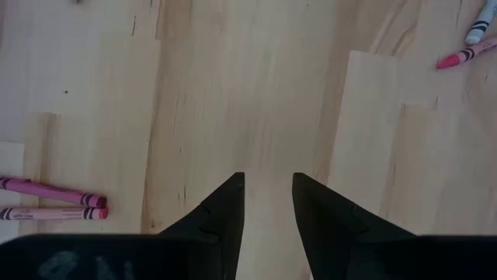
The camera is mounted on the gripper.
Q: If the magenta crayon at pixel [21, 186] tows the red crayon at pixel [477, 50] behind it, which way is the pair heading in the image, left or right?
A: Left.
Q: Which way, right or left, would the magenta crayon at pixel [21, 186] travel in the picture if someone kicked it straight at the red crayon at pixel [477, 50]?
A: Right.
